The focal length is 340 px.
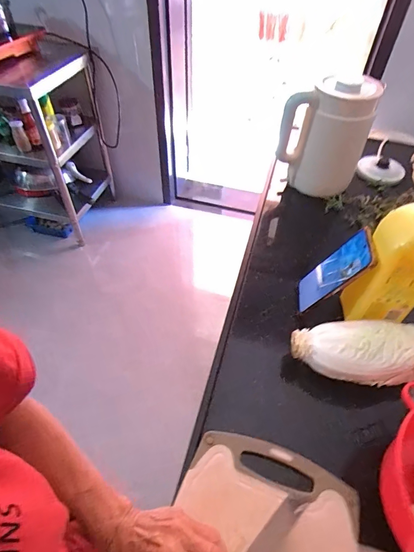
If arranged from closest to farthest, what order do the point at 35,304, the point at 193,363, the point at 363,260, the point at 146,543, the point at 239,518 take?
the point at 146,543 < the point at 239,518 < the point at 363,260 < the point at 193,363 < the point at 35,304

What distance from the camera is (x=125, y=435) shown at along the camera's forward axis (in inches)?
51.91

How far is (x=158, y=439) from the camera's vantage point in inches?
51.35

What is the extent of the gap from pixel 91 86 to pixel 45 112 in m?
0.229

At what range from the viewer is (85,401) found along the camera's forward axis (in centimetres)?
140.4

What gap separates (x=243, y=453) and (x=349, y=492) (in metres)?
0.132

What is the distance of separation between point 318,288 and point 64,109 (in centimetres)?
147.0

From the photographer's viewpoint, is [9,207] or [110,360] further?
[9,207]

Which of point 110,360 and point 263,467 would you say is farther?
point 110,360

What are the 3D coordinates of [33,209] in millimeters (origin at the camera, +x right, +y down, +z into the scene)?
(-861, -329, 1700)

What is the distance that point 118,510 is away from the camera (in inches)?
14.22

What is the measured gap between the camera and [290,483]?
16.41 inches

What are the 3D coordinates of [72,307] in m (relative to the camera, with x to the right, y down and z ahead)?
(-0.661, 0.154, 1.682)

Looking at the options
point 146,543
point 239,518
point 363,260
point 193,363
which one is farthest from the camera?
point 193,363

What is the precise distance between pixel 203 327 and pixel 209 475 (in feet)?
3.660

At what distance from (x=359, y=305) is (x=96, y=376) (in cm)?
124.5

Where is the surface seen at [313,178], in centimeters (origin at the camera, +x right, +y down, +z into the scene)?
(24.3, -22.2, 78.3)

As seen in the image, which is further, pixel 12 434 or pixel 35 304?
pixel 35 304

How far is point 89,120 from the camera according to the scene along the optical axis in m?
1.622

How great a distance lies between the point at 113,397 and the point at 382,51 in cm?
165.2

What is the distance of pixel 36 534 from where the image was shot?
0.843 ft

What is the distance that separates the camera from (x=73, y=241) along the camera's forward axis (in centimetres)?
180.7

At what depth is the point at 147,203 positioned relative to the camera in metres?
2.126
